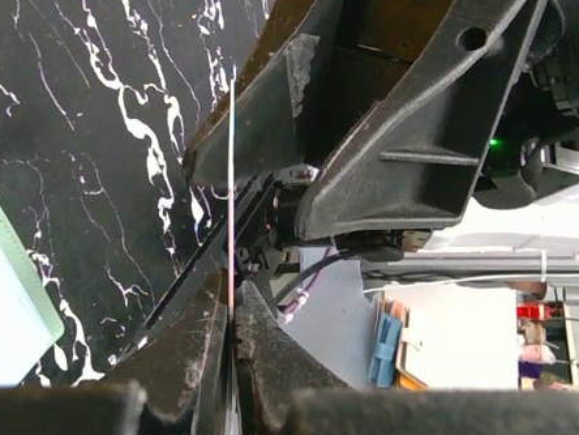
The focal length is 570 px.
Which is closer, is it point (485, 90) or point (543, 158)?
point (485, 90)

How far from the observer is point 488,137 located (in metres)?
0.199

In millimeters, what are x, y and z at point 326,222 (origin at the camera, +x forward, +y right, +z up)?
(161, 10, -1)

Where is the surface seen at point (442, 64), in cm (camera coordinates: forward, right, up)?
(17.5, 4.6, 4.6)

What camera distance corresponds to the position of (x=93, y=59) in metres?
0.317

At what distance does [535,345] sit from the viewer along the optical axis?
3.173 m

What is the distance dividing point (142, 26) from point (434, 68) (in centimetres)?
25.0

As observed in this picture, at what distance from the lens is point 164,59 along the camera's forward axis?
388 millimetres

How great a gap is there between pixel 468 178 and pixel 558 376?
129.93 inches

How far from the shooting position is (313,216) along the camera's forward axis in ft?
0.508

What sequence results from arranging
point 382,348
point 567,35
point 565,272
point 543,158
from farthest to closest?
1. point 382,348
2. point 565,272
3. point 543,158
4. point 567,35

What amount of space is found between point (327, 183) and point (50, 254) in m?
0.185

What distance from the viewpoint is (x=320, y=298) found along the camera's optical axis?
0.668 m

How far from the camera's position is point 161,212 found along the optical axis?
0.375 metres

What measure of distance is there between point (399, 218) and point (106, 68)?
0.220 metres

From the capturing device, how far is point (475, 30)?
0.179m

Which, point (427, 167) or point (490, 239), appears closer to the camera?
point (427, 167)

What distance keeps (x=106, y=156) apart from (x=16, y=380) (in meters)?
0.138

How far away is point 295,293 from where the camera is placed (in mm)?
593

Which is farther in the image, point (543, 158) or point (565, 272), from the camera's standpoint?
point (565, 272)

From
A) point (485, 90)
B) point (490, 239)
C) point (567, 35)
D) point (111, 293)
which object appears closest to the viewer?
point (485, 90)

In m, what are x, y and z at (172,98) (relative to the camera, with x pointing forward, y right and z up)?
(0.396, -0.084, 0.084)

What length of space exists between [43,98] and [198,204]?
6.32 inches
